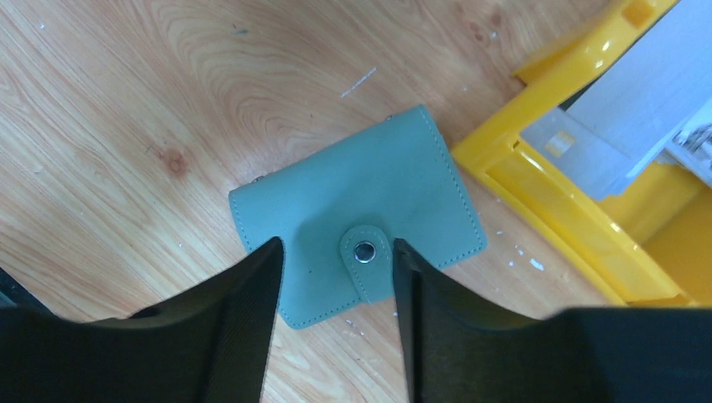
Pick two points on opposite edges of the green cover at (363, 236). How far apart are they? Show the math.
Real size: about 7.2 cm
Edge pixels: (323, 149), (391, 296)
Size in the image = sqrt((391 - 323)^2 + (296 - 149)^2) = 162 px
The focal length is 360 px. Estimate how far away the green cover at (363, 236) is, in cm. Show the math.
Distance from the camera = focal length * real size / size in the image = 360 * 7.2 / 162 = 16.0 cm
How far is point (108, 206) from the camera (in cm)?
19.3
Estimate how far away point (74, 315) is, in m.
0.203
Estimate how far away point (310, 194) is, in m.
0.160
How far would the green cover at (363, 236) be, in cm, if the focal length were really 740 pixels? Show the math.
Distance from the camera = focal length * real size / size in the image = 740 * 7.2 / 162 = 32.9 cm
